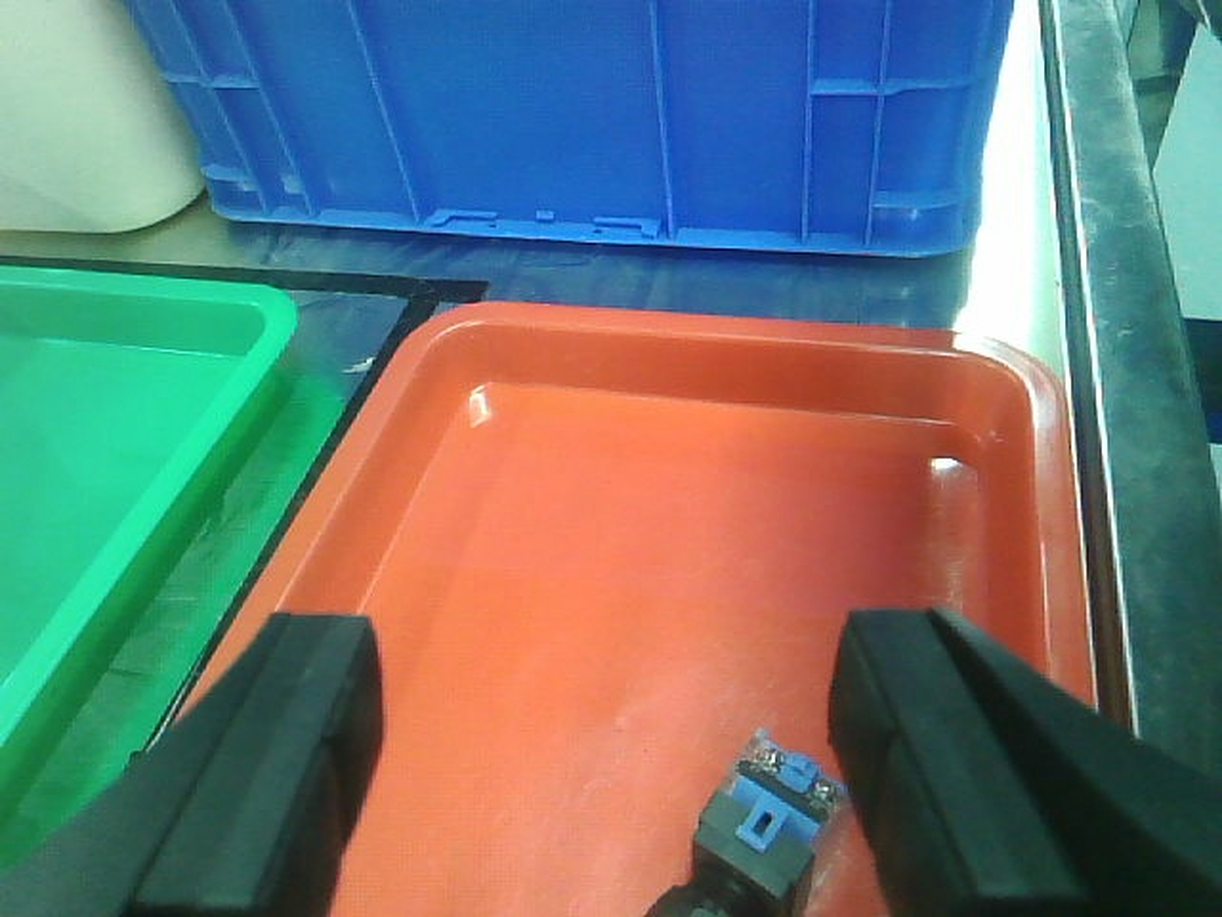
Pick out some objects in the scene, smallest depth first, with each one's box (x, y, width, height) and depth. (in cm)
black and blue connector: [649, 732, 195, 185], 23.8 cm
orange tray: [197, 304, 895, 613], 34.4 cm
blue plastic crate: [128, 0, 884, 254], 40.4 cm
green tray: [0, 267, 296, 543], 43.8 cm
white plastic container: [0, 0, 202, 233], 49.5 cm

